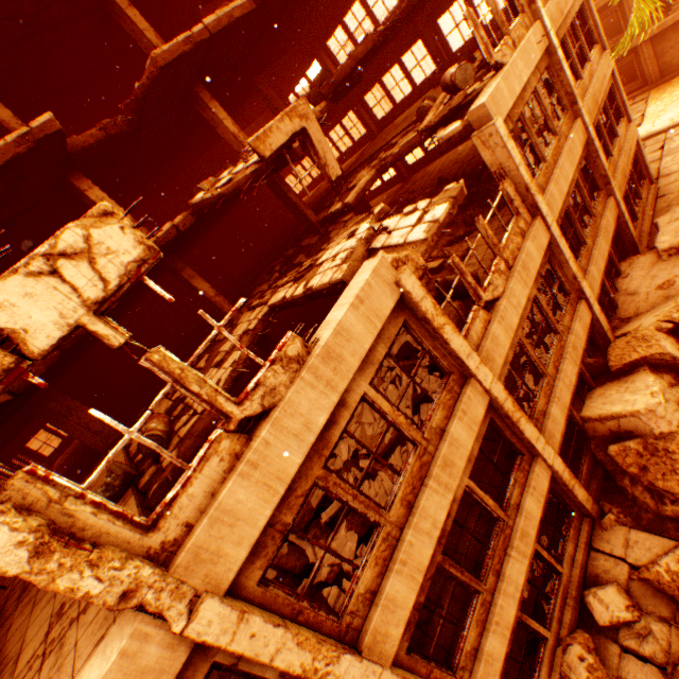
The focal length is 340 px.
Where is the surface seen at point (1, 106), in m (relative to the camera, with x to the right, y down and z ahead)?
(-8.26, -5.69, 8.30)

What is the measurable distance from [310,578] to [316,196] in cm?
1964

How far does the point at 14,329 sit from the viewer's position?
2.98 metres

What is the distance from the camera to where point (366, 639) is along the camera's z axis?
4.67 metres

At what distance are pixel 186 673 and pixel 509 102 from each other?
1165cm

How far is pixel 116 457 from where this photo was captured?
9.40 meters

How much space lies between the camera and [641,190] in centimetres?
1461

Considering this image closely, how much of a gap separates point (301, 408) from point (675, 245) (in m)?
13.2

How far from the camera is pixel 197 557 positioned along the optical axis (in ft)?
11.6

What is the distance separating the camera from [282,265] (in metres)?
13.1

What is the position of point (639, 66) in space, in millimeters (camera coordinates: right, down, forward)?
(19243, -17540, 21797)

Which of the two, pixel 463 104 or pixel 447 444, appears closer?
pixel 447 444

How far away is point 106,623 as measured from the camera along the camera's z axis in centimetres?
372

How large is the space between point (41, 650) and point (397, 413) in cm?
566

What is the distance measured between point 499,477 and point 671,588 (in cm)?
390

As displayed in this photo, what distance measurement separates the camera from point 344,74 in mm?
10914

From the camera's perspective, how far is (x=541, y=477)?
302 inches

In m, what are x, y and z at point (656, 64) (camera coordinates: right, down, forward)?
(19.88, -17.28, 21.31)

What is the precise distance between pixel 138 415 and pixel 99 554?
10056 millimetres

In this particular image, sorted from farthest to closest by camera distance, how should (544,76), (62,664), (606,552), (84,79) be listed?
(84,79) > (544,76) > (606,552) > (62,664)

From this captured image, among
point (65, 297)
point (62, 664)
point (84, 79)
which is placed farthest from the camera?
point (84, 79)

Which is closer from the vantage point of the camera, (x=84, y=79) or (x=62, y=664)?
(x=62, y=664)

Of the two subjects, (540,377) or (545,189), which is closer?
(540,377)
